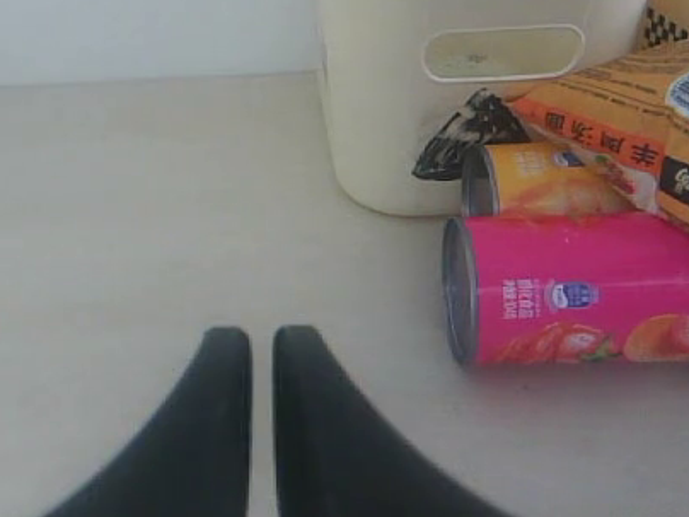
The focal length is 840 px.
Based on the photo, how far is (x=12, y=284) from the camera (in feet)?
1.441

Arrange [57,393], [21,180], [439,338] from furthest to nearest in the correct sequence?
[21,180] > [439,338] > [57,393]

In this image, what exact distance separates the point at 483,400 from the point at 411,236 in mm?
130

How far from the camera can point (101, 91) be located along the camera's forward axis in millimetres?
647

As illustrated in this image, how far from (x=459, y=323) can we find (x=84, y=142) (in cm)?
32.3

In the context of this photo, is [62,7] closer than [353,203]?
No

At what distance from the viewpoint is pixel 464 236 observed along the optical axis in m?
0.365

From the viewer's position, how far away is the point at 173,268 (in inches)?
17.90

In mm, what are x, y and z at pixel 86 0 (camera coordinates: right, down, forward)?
(-198, -197, 618)

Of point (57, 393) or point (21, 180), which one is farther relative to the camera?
point (21, 180)

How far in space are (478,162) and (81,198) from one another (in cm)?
24.6

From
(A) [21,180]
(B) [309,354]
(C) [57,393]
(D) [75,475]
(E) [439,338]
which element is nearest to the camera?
(B) [309,354]

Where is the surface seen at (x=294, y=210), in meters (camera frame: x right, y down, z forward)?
(-0.030, -0.029, 0.507)

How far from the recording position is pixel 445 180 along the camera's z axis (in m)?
0.477

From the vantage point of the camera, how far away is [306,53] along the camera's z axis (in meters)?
0.672

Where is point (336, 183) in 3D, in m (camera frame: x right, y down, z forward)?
(-0.005, -0.048, 0.534)

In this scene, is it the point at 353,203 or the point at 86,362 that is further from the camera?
the point at 353,203

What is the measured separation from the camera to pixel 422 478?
0.254 feet

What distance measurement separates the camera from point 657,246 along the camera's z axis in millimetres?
361

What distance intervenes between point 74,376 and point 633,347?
0.806 ft

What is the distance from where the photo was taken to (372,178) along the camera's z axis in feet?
1.597

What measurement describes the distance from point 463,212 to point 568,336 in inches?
5.21

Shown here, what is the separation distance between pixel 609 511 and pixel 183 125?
38.8 cm
